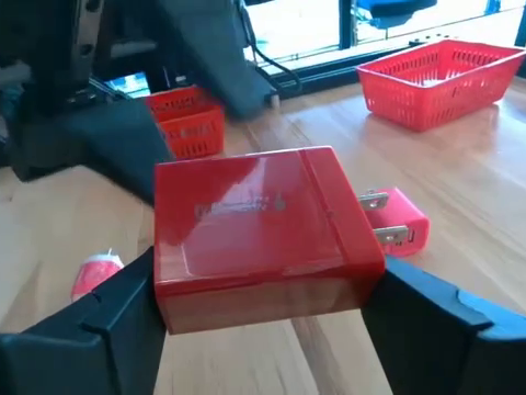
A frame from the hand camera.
<question>Side offset from my fingertips to the red block located at 269,252?</question>
<answer>That's 0.1in left.</answer>
<question>In the gripper's camera frame: up or down to point at the red block located at 269,252?</question>
<answer>Go up.</answer>
